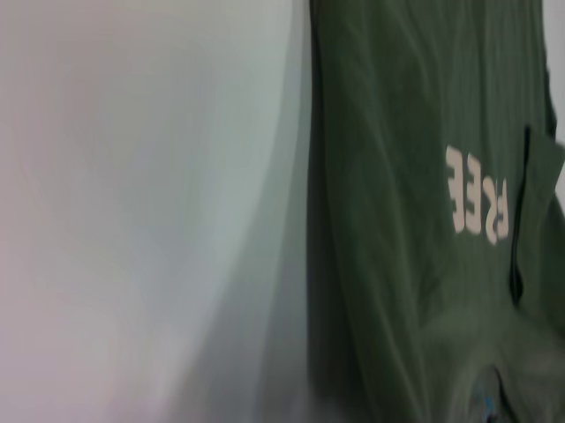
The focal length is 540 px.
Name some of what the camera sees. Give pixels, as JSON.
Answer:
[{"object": "shirt", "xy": [397, 265]}]

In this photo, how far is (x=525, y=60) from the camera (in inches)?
19.98
